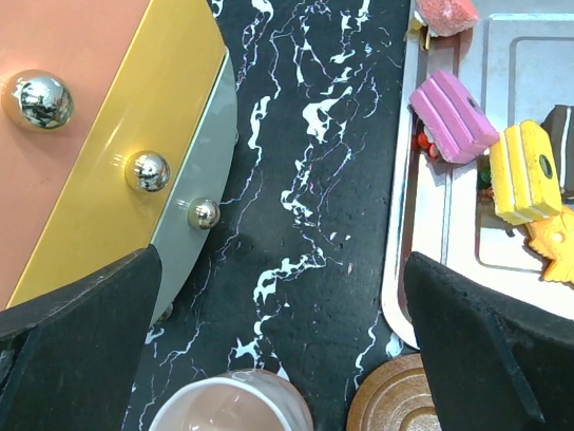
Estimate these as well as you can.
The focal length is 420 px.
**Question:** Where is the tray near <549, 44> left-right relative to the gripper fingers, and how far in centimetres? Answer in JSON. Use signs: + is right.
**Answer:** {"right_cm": 21.8}

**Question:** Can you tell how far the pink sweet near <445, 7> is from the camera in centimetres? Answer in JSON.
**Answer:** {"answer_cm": 31.4}

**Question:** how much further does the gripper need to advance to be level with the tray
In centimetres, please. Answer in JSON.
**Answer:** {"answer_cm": 24.0}

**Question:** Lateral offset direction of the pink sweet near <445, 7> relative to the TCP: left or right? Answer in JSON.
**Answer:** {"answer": "right"}

